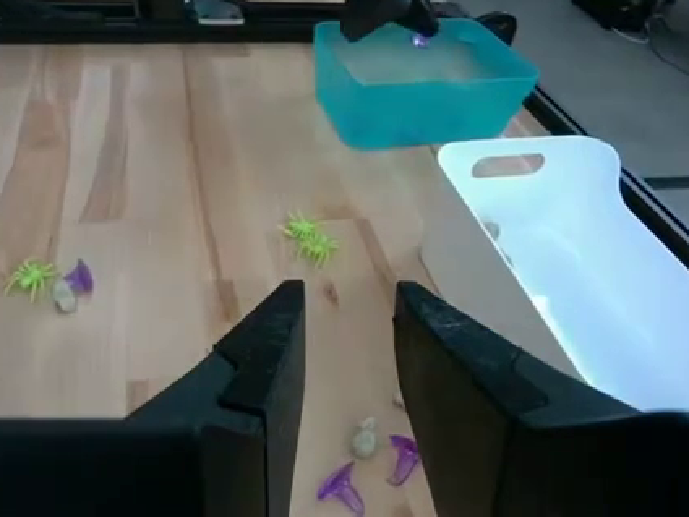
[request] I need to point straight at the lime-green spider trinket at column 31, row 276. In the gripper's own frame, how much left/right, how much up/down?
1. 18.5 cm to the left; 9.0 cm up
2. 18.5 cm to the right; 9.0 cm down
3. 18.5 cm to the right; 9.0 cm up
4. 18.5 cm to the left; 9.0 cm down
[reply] 4.
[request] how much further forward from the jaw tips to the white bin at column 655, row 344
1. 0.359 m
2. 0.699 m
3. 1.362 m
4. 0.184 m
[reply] 4.
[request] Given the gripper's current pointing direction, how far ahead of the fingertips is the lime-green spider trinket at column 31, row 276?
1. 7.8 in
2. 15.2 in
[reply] 1.
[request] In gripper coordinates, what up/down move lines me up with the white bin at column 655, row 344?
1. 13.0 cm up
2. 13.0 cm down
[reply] 2.
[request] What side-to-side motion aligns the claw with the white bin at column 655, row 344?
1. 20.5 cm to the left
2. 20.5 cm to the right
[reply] 2.
